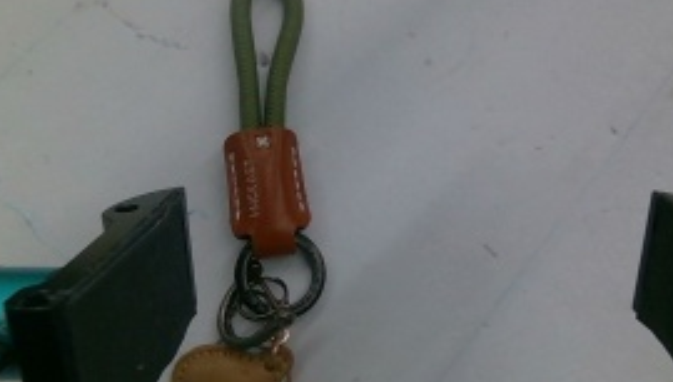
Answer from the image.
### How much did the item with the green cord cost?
The photo can't show what it cost, so I can't tell.

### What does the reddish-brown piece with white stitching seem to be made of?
It seems to be made of leather.

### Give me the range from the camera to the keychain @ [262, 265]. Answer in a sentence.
The distance between the lens and the keychain @ [262, 265] is 0.174 m.

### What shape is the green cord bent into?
A long, narrow loop

